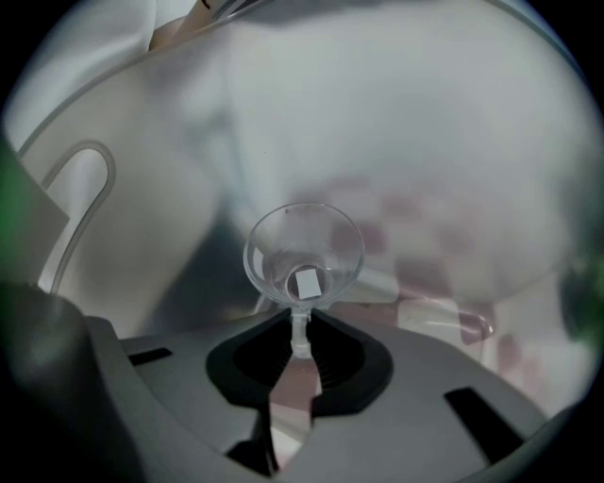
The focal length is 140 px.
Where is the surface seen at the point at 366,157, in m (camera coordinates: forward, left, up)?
(0.123, -0.065, 0.081)

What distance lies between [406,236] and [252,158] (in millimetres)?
216

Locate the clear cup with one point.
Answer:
[304,252]

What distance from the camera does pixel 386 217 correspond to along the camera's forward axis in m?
0.15

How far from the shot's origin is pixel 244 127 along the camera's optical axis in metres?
0.14

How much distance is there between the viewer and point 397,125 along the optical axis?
0.09 meters

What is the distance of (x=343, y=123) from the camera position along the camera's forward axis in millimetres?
109

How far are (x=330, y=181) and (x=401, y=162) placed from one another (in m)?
0.08

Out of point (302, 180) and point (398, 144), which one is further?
point (302, 180)

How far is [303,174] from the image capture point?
15.7cm

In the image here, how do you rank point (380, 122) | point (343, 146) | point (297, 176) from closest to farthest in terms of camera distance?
point (380, 122), point (343, 146), point (297, 176)

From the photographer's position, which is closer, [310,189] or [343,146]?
[343,146]

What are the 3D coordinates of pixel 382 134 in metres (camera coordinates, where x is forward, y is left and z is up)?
(0.103, -0.075, 0.096)

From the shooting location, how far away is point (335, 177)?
0.485ft

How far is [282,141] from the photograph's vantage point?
0.14 metres

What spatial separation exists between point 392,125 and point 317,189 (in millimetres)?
101

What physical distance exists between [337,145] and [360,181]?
0.145 ft

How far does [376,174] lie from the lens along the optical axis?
130 mm
